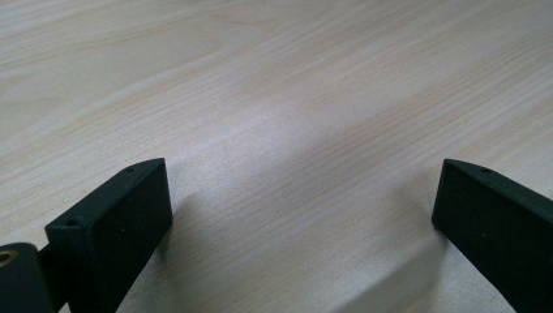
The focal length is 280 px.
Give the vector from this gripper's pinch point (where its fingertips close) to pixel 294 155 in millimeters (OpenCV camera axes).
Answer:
(-2, -8, 15)

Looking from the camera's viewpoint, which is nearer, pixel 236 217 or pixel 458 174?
pixel 458 174

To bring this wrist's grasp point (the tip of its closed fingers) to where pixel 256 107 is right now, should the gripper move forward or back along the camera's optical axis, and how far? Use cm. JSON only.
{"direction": "forward", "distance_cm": 2.7}

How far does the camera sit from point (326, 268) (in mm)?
107

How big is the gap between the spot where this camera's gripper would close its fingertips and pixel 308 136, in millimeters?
27

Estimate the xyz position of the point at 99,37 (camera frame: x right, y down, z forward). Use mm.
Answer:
(-102, -69, 162)

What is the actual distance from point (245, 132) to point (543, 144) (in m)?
0.140

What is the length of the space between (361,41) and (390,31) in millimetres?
20

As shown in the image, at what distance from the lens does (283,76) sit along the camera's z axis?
149 mm

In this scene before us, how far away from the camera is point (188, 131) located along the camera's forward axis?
0.439 ft

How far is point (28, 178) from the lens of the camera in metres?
0.122

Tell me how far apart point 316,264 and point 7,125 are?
0.156 meters

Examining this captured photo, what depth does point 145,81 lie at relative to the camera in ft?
0.484

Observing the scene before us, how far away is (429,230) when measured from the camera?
0.374ft

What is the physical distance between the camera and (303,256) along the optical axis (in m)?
0.109

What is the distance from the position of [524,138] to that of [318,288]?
4.77 inches

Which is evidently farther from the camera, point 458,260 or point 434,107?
point 434,107

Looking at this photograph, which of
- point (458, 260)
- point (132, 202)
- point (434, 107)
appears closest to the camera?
point (132, 202)

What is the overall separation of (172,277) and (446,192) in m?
0.099

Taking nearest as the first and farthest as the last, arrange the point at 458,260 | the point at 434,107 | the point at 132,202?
the point at 132,202
the point at 458,260
the point at 434,107

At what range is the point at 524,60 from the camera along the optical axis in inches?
6.11

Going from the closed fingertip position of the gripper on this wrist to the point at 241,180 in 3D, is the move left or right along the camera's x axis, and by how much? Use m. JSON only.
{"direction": "left", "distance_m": 0.025}

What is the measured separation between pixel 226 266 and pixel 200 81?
0.093 metres

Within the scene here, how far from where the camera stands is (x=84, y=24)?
16.7 centimetres

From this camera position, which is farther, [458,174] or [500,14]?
[500,14]

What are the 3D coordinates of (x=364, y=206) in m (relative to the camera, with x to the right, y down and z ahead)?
(0.037, 0.021, 0.118)

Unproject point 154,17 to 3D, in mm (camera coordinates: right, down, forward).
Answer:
(-74, -85, 171)
